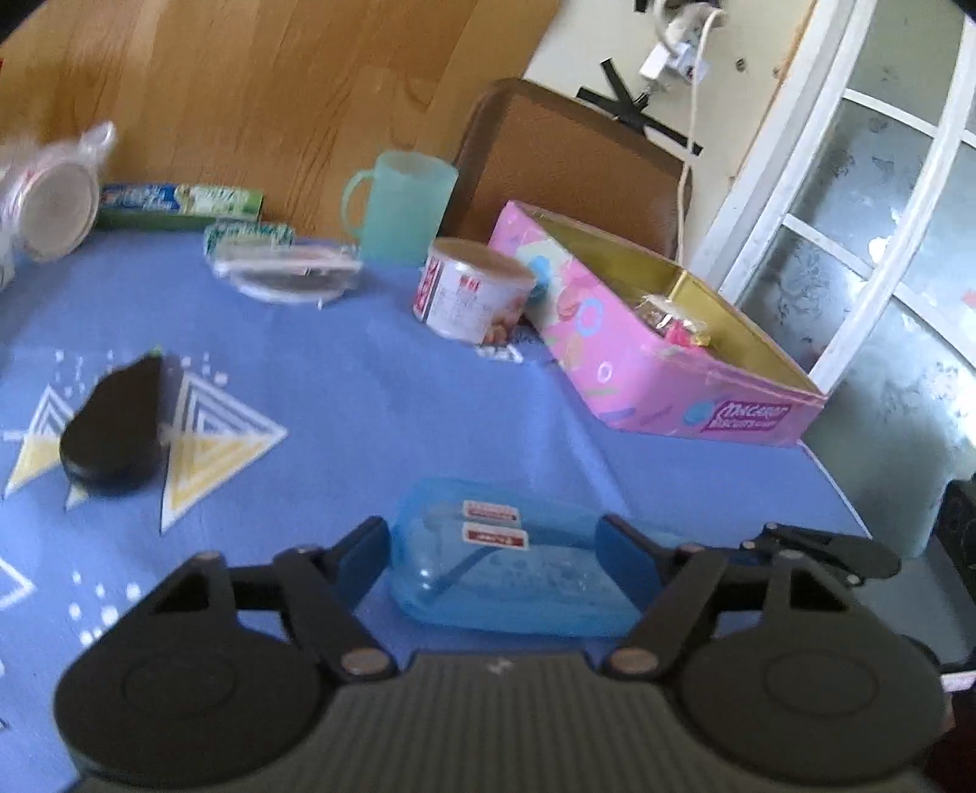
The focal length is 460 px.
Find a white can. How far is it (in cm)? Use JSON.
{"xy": [470, 293], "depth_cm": 30.7}
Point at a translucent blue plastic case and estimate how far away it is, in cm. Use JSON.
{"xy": [507, 568], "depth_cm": 14.1}
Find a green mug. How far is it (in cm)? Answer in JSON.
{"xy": [403, 208], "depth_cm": 38.7}
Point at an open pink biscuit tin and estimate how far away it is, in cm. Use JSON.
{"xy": [659, 379], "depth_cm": 28.6}
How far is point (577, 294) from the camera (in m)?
0.335
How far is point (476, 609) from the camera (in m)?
0.137
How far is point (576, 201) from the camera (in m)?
0.523
